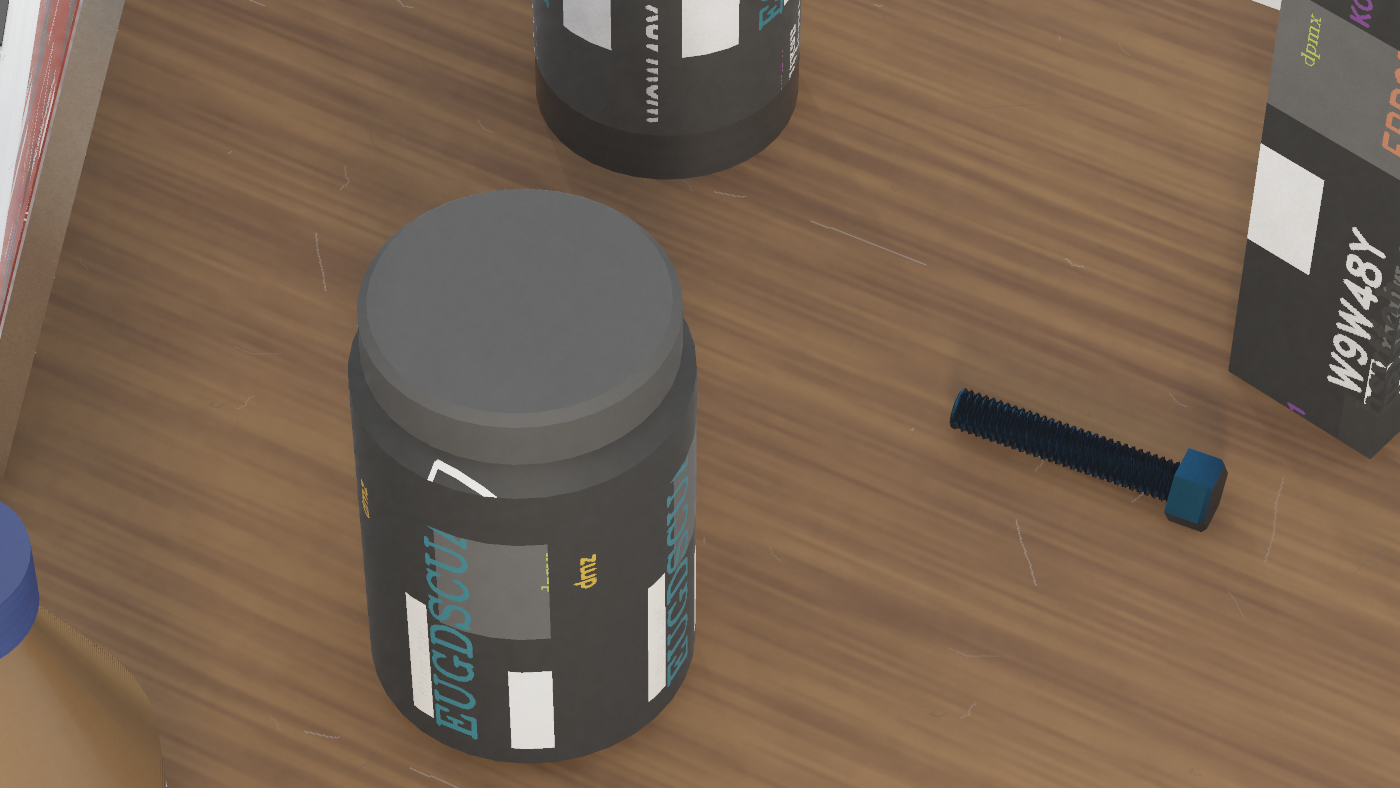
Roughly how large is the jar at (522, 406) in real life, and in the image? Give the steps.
Physical size ≈ 12.5 cm
Opposite edges: (522, 189), (522, 762)
Apparent size = 762 - 189 = 573 px
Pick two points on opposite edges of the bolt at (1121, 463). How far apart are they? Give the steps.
Physical size ≈ 6.4 cm
Opposite edges: (953, 405), (1220, 498)
Apparent size = sqrt((1220 - 953)^2 + (498 - 405)^2) = 283 px
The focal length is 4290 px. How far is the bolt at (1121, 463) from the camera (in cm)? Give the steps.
Depth = focal length * physical size / apparent size = 4290 * 6.4 / 283 = 97.0 cm
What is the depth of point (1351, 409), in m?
0.971
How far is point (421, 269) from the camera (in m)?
0.861
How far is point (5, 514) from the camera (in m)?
0.723
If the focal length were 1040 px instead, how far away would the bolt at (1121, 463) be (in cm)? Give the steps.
Depth = focal length * physical size / apparent size = 1040 * 6.4 / 283 = 23.5 cm
